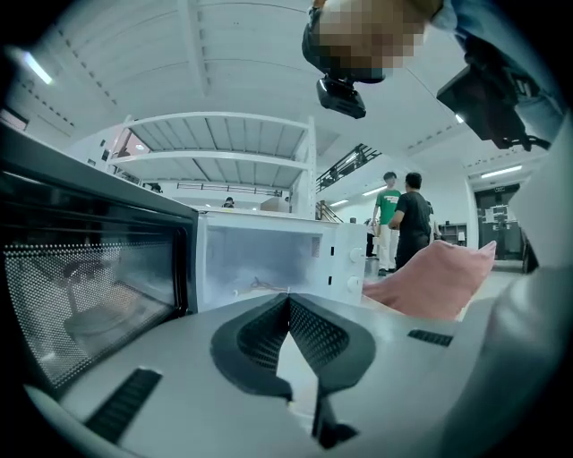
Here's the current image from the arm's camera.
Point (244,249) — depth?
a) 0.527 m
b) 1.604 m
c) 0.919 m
a
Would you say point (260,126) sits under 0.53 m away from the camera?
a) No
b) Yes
a
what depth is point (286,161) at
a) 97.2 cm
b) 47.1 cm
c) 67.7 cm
a
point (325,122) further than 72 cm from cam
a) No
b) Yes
b
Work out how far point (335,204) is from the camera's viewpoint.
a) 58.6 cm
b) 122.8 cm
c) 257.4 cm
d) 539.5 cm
d
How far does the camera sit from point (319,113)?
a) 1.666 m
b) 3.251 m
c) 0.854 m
a
